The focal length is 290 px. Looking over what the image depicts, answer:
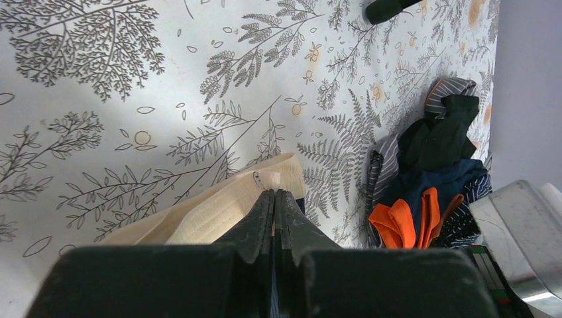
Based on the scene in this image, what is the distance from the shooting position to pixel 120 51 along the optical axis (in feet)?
0.421

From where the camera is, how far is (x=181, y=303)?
1.15 inches

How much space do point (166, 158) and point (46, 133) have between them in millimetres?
52

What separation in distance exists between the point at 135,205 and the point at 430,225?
28.4 centimetres

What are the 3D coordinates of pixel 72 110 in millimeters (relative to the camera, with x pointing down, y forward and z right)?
(-22, 122, -90)

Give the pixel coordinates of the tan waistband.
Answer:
(219, 211)

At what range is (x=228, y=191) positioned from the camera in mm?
173

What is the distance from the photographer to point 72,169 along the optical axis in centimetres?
12.6

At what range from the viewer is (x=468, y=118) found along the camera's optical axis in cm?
35.8

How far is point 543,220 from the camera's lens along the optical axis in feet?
0.330

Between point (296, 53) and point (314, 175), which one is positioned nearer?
point (296, 53)

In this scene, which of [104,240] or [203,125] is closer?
[104,240]

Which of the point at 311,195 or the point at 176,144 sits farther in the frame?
the point at 311,195

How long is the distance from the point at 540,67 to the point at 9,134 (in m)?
0.676

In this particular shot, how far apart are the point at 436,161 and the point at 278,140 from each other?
0.205 meters

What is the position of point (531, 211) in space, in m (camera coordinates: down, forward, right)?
(0.018, 0.104, 0.092)

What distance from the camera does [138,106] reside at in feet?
0.454

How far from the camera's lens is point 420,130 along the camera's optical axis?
0.303m
